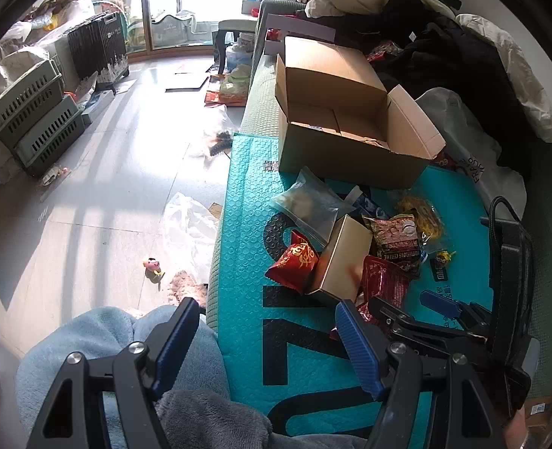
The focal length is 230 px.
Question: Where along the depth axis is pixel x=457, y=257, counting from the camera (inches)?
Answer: 12.5

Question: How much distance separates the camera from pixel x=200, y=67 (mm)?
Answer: 1373

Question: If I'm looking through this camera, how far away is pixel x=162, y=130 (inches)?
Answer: 37.8

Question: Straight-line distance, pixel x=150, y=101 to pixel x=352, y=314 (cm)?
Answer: 149.4

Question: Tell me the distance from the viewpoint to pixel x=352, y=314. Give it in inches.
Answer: 3.8

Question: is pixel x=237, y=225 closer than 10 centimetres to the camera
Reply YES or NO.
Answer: NO.

